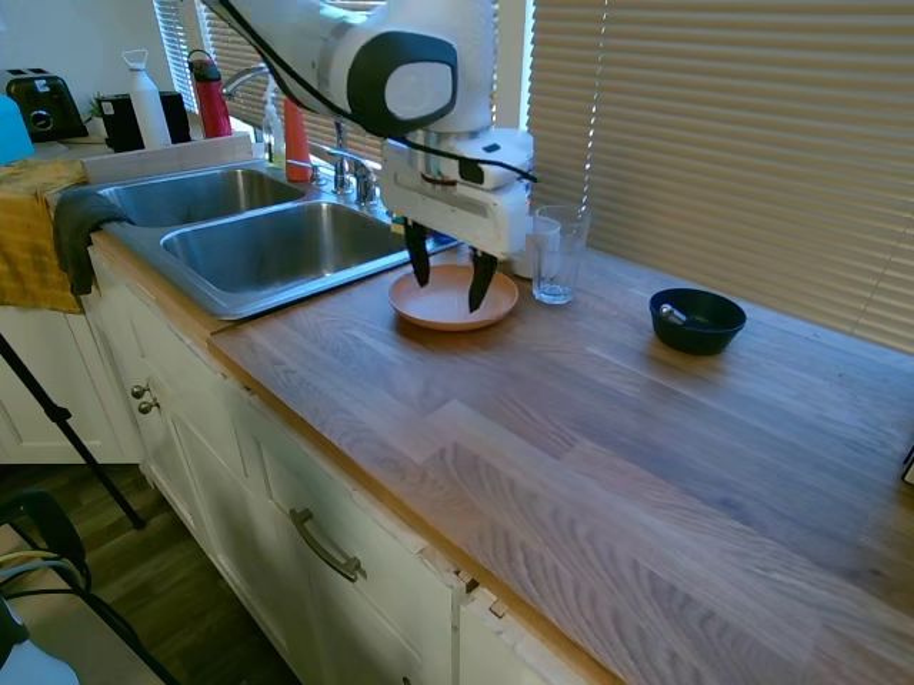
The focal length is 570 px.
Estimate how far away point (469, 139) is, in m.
0.55
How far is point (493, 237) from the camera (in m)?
0.59
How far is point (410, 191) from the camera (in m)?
0.64
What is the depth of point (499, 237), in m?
0.58
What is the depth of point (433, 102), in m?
0.49
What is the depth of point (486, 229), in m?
0.59
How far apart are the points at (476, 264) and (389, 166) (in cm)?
15.2
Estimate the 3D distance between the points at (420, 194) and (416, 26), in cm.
19.4
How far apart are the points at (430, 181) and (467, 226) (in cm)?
6.0
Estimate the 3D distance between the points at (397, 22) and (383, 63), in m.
0.04
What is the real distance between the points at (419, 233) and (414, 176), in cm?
7.5
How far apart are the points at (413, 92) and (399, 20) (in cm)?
5.5
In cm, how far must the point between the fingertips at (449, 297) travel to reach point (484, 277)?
7.7
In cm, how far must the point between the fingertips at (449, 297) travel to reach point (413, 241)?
8.2
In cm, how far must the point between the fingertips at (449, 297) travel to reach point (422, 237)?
8.2
